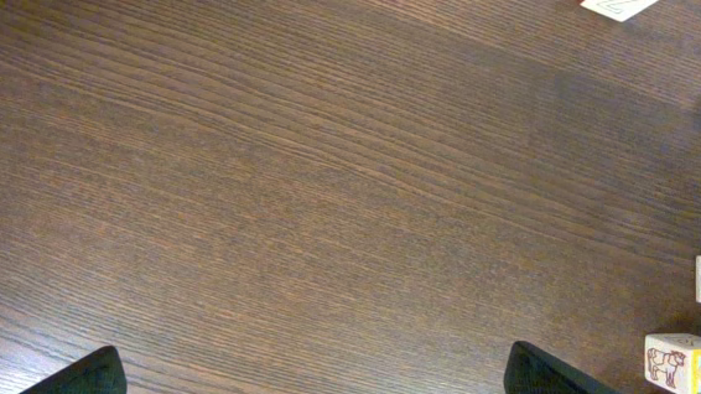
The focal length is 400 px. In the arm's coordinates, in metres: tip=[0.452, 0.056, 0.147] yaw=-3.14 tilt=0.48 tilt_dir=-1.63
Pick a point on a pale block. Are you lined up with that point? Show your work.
Pale block: at (679, 353)
Spot straight below the gripper: (307, 282)
Error right in the picture ~ 0.220 m
Error up in the picture ~ -0.037 m
Picture right, in the arm's axes = (cos(yaw), sin(yaw)) = (cos(-3.14), sin(-3.14)) = (-1.000, -0.002)
Picture up, in the arm's axes = (-sin(yaw), cos(yaw)) = (0.002, -1.000)
Move = error right * picture right + error up * picture up = 0.220 * (-1.000, -0.002) + (-0.037) * (0.002, -1.000) = (-0.220, 0.037) m
Goal = tip + move = (0.452, 0.056) + (-0.220, 0.037) = (0.232, 0.093) m
Distance to move = sqrt((-0.220)**2 + 0.037**2) = 0.223 m
Lined up (within 0.02 m)? 0.223 >= 0.02, so no
